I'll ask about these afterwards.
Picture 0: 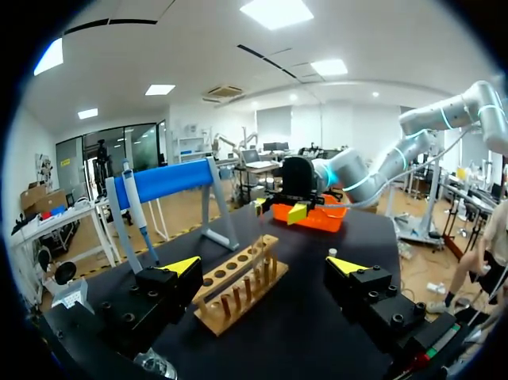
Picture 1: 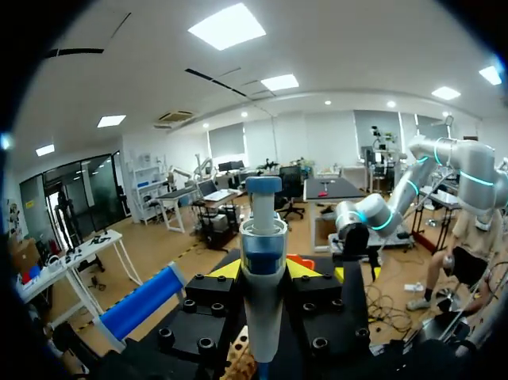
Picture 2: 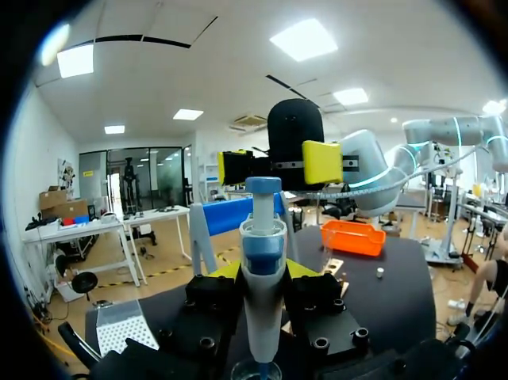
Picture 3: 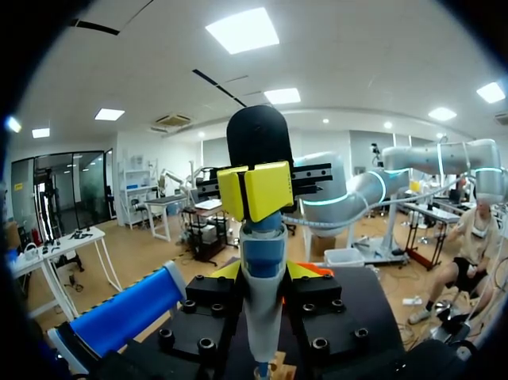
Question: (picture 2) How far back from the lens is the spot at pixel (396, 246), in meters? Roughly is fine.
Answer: 0.57

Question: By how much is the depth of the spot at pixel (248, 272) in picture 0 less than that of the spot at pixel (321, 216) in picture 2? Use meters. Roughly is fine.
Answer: 3.28

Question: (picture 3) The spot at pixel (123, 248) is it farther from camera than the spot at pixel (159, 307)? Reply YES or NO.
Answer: YES.

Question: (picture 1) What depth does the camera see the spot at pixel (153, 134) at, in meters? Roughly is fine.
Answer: 4.15

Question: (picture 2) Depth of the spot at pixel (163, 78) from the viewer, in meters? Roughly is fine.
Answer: 1.71

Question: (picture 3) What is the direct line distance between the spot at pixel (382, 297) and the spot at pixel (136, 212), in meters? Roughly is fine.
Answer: 4.78

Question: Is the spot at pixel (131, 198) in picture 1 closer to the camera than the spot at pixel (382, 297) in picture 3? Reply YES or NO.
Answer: NO.

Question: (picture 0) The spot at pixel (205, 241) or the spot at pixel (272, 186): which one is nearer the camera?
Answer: spot at pixel (205, 241)

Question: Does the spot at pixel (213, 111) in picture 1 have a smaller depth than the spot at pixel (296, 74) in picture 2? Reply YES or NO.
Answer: NO.

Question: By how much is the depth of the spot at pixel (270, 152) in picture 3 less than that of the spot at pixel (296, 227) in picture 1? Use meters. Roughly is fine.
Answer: 2.64

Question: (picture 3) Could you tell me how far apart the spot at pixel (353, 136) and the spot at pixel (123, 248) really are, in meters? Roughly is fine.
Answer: 6.55

